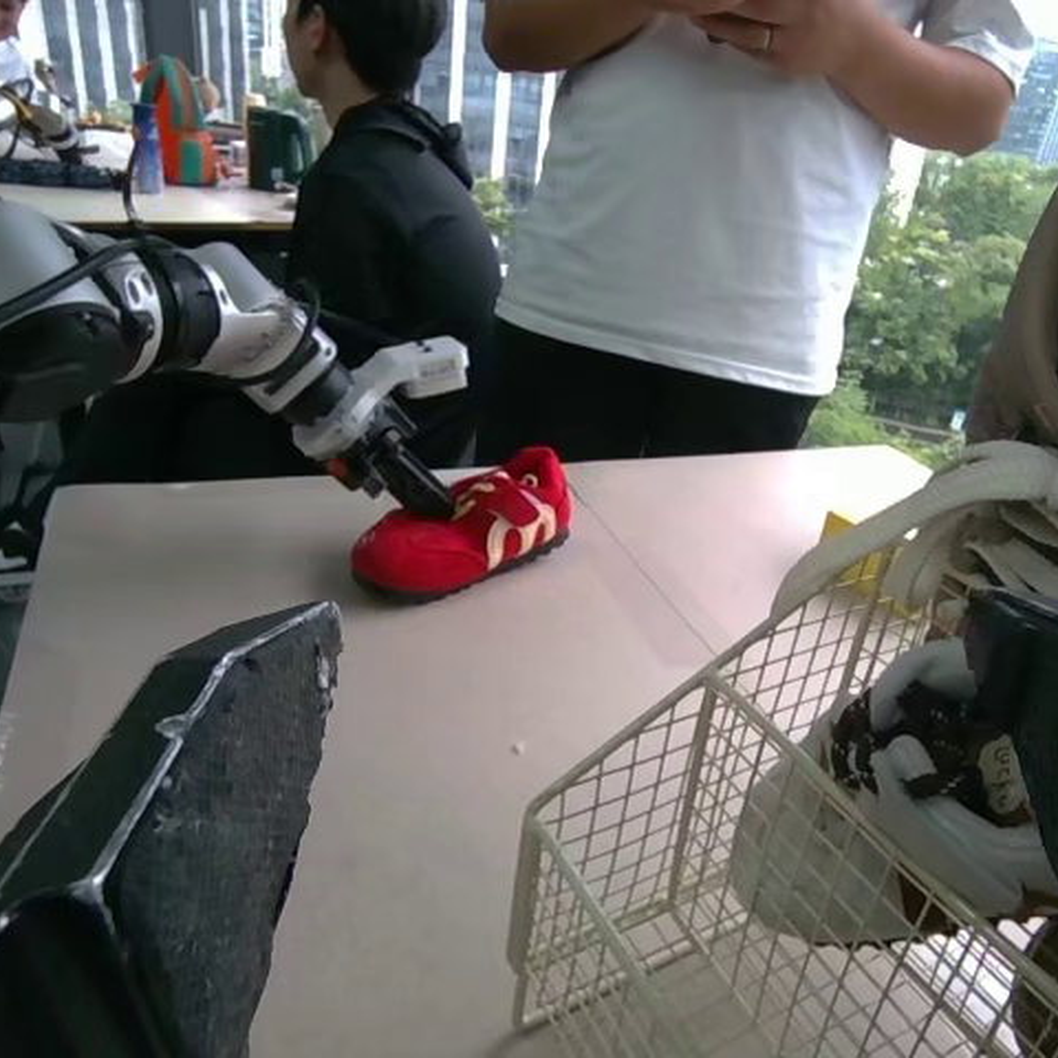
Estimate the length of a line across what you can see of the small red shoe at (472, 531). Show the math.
Physical size ~ 15.0 cm
Edge pixels: (361, 583), (567, 487)
Apparent size = sqrt((567 - 361)**2 + (583 - 487)**2) = 227 px
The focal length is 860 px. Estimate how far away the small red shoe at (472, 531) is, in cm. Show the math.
Distance from the camera = focal length * physical size / apparent size = 860 * 15.0 / 227 = 56.8 cm
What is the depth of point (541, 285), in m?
0.875
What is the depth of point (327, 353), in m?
0.511
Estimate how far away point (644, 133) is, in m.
0.804
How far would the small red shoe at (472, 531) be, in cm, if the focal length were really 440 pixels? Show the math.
Distance from the camera = focal length * physical size / apparent size = 440 * 15.0 / 227 = 29.1 cm
